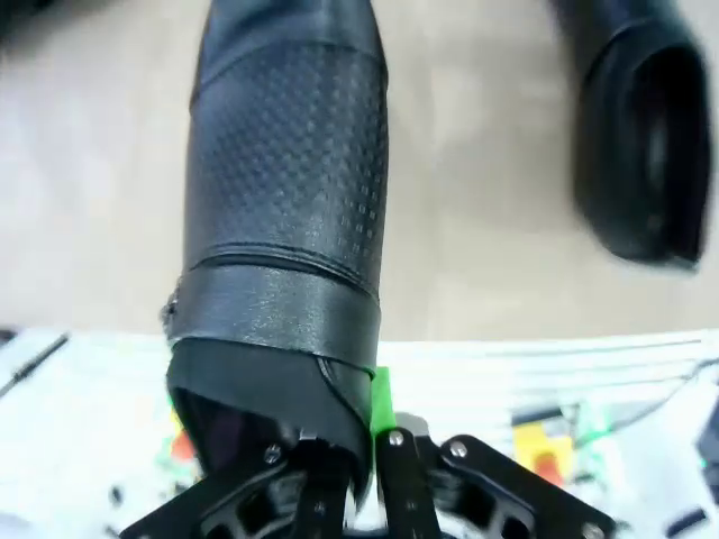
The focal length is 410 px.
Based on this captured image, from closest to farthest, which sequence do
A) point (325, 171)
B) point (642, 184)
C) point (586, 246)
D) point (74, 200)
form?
point (325, 171)
point (642, 184)
point (586, 246)
point (74, 200)

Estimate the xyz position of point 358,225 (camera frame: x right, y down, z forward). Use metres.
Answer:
(0.000, -0.015, 0.116)

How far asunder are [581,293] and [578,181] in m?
0.085

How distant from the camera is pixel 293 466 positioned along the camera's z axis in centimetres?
9.6

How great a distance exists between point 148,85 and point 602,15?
295 millimetres

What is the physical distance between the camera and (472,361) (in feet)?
1.552

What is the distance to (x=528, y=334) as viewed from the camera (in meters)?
0.294

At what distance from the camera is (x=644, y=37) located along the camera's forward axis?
4.70 inches

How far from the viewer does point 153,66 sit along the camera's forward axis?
248 mm

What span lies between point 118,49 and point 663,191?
14.49 inches

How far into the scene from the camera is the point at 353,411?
0.339 feet

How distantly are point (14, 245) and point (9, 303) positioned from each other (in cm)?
11.0

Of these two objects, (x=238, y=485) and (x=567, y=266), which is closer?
(x=238, y=485)

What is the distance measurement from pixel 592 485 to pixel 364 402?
55.9 centimetres

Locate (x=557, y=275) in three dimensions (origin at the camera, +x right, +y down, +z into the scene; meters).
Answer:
(0.142, -0.002, 0.269)

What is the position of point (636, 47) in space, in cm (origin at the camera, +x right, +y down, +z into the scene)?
(11.8, -9.8, 12.5)

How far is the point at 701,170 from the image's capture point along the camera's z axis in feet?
0.439

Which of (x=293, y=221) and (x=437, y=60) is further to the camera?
(x=437, y=60)

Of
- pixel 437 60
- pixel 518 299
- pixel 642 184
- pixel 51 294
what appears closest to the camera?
pixel 642 184

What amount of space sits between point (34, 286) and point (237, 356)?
1.469 ft

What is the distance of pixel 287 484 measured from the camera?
0.309ft

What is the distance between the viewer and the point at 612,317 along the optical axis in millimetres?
275

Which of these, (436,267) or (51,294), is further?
(51,294)
